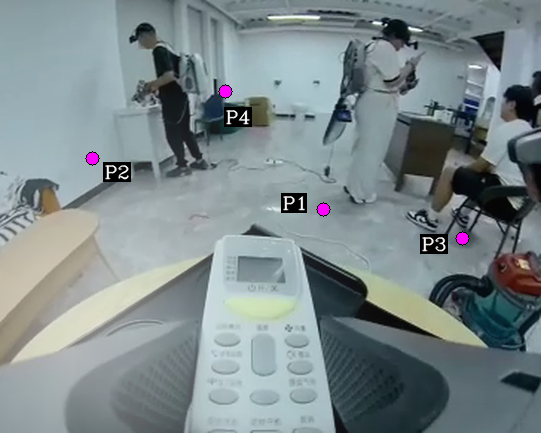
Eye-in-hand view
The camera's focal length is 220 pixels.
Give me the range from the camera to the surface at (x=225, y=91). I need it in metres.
around 4.97 m

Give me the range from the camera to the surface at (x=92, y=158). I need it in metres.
around 1.93 m

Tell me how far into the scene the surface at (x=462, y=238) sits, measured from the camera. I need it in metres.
around 1.55 m

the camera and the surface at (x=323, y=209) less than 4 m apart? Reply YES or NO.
YES

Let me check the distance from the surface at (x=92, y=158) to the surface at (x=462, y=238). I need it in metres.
around 3.54 m

